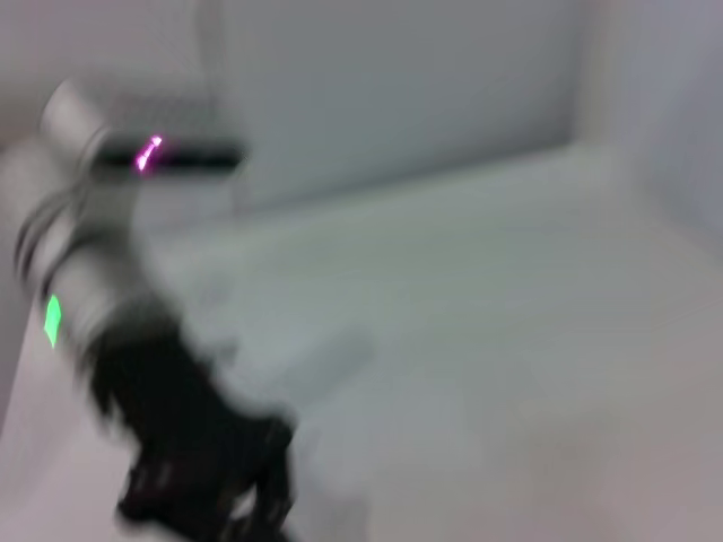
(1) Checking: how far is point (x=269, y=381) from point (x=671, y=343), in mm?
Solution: 295 millimeters
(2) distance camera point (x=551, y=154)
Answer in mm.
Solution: 701 millimeters
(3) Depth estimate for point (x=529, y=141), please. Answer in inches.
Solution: 27.0 inches
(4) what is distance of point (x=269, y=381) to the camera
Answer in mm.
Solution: 500 millimeters
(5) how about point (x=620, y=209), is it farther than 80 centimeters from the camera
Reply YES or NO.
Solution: NO
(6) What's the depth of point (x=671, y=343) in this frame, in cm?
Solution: 50.3 centimeters
